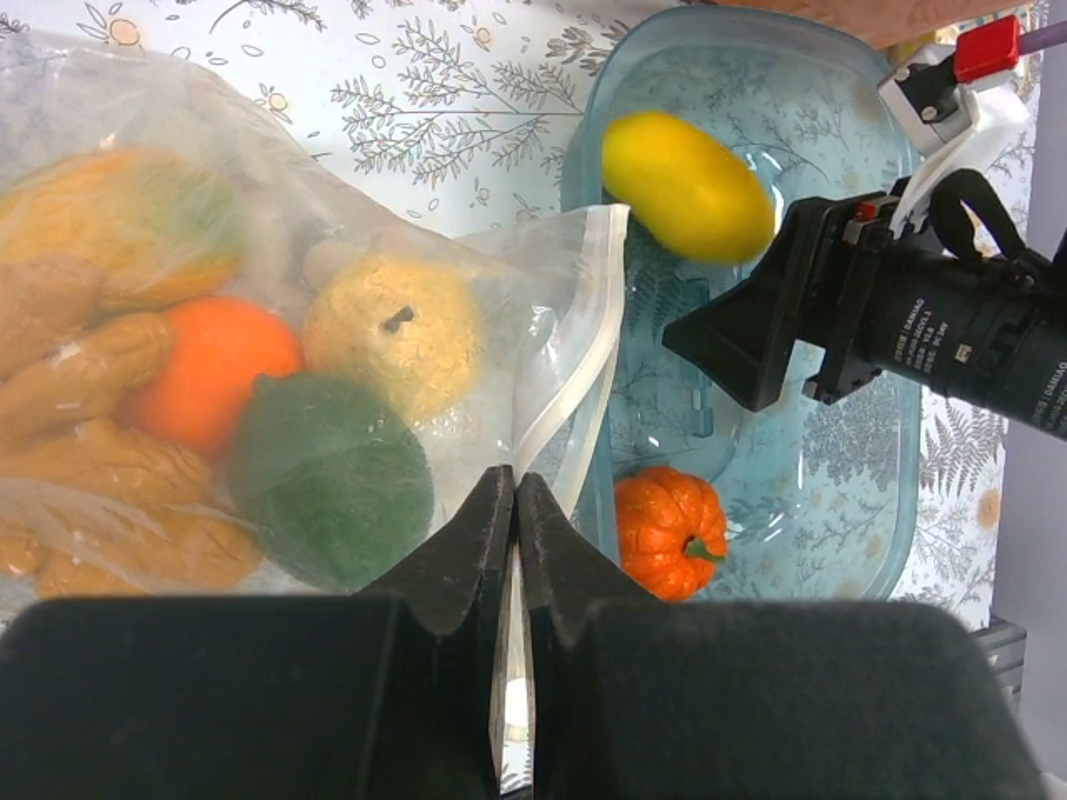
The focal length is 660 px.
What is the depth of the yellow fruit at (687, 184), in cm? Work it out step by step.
True size ~ 5.8 cm
Opposite edges: (647, 225), (724, 149)
Size in the image = sqrt((724 - 647)**2 + (225 - 149)**2) = 108 px
Distance = focal length * true size / size in the image = 660 * 5.8 / 108 = 35.4 cm
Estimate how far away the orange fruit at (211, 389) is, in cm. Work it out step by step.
True size ~ 5.9 cm
Opposite edges: (188, 446), (248, 303)
Size in the image = sqrt((248 - 188)**2 + (446 - 303)**2) = 155 px
Distance = focal length * true size / size in the image = 660 * 5.9 / 155 = 25.1 cm
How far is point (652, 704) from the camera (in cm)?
3.0
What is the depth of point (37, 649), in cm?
3.2
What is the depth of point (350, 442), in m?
0.222
